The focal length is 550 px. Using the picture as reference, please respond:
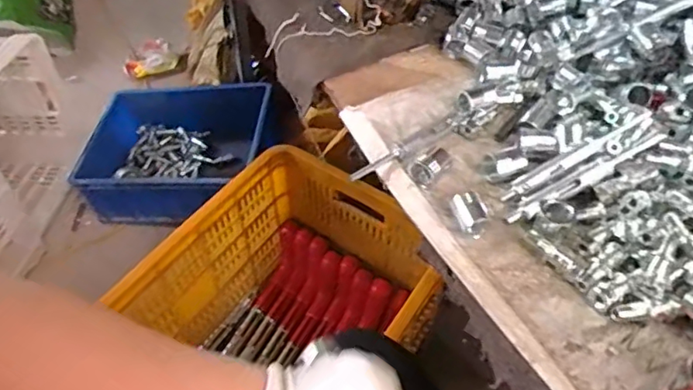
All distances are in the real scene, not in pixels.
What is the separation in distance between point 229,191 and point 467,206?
1.638 feet

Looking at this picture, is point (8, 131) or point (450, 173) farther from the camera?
point (8, 131)

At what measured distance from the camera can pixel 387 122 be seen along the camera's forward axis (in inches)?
23.39

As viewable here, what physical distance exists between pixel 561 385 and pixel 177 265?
1.986ft

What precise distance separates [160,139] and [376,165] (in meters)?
0.93

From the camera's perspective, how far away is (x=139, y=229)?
1202mm

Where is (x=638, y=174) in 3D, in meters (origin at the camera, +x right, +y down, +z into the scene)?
(0.256, -0.020, 0.504)

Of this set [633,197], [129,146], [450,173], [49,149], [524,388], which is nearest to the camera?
[524,388]

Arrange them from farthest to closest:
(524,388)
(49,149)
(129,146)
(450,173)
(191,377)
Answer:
(49,149) → (129,146) → (450,173) → (524,388) → (191,377)

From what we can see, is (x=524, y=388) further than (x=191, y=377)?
Yes

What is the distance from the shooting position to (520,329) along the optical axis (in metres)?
0.44

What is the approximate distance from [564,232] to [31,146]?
135.3cm

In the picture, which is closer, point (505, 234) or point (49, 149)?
point (505, 234)

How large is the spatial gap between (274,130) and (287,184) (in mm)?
208

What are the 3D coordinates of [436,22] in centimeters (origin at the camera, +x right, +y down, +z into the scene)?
(11.6, -22.5, 71.2)

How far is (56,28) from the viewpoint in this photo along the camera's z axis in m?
1.58

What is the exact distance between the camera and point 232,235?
0.96 m

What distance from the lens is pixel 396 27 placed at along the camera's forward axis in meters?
0.72

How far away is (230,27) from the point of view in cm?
116.7

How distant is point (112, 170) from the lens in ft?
4.24

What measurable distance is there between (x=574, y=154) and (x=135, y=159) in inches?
41.81

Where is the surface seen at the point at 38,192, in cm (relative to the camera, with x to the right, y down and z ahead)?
(-70.7, -0.6, 123.7)

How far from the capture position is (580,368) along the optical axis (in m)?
0.43
